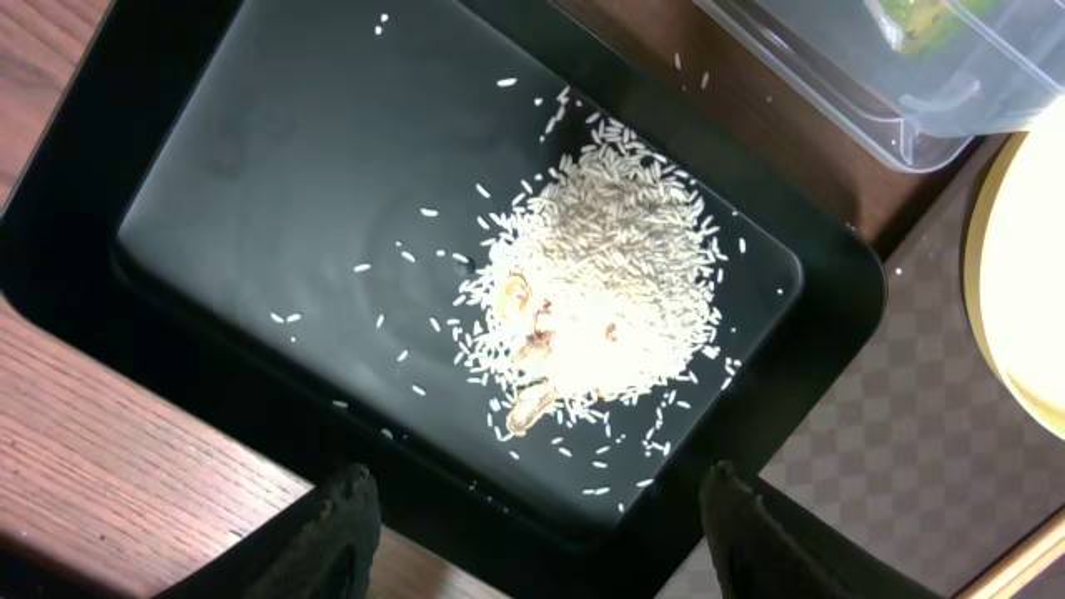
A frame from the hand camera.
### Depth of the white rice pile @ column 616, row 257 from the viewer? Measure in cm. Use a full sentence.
The z-distance from the camera to the white rice pile @ column 616, row 257 is 21.7 cm.

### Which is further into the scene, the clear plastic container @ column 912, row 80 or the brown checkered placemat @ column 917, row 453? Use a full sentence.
Out of the clear plastic container @ column 912, row 80 and the brown checkered placemat @ column 917, row 453, the one further from the camera is the brown checkered placemat.

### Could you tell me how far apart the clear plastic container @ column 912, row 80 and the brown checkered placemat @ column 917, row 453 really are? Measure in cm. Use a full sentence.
The direct distance between the clear plastic container @ column 912, row 80 and the brown checkered placemat @ column 917, row 453 works out to 16.4 cm.

